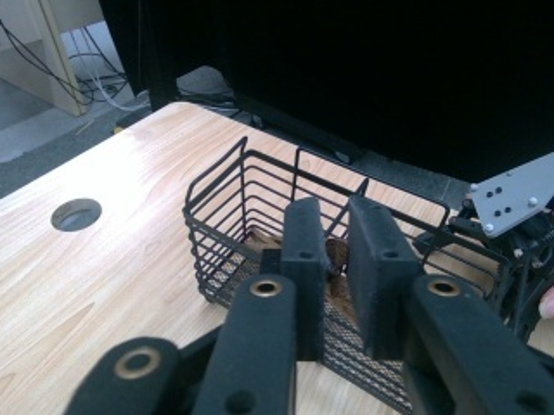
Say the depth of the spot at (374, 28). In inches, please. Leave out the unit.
41.8
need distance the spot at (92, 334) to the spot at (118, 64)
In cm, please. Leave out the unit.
184.4
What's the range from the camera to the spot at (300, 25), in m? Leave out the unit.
1.204
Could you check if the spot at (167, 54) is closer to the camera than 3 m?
Yep
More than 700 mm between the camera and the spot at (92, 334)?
Nope
